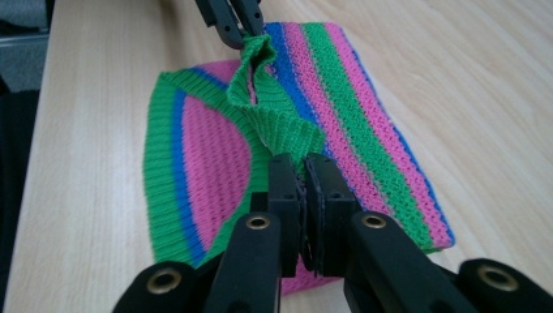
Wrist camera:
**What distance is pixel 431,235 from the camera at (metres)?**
I'd say 0.153 metres.

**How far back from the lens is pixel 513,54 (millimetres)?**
Somewhere near 267 millimetres.

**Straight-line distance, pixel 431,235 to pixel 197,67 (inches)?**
I'd say 7.3 inches.

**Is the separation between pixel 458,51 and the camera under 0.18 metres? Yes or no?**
no

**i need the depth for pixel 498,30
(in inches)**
The camera is 11.3 inches from pixel 498,30.

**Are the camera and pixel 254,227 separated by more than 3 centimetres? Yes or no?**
yes

